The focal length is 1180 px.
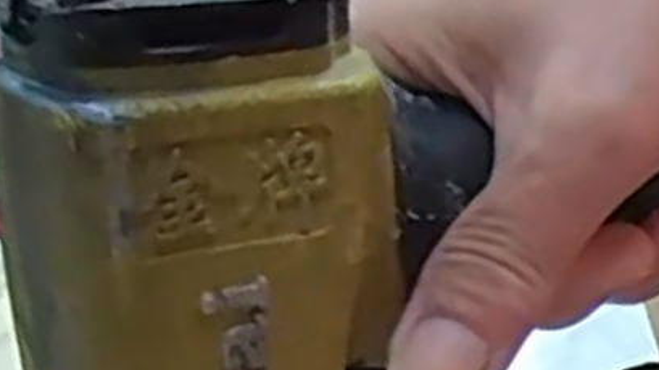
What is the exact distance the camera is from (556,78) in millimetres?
208

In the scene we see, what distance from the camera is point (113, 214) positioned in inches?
6.82

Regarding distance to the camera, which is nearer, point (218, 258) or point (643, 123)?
point (218, 258)

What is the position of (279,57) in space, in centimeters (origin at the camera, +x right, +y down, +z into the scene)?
(-0.8, -2.0, 18.5)

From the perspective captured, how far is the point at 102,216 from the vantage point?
0.173 m

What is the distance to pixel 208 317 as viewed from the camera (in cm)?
18.3

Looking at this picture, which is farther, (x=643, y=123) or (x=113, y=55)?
(x=643, y=123)

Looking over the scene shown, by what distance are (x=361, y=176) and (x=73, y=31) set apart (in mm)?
51

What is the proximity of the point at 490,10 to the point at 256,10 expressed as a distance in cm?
5.5

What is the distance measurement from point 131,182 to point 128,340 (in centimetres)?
2.5

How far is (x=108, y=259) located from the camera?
0.175 m

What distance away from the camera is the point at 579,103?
203 mm

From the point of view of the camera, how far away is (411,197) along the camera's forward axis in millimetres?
212

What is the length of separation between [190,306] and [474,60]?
0.240 ft

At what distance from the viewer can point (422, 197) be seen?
214 mm

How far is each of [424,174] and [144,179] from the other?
0.195 ft

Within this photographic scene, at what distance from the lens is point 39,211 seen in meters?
0.179

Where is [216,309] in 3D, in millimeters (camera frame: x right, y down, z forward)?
(-17, 19, 183)

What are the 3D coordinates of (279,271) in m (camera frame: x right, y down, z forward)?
(-0.008, 0.014, 0.189)
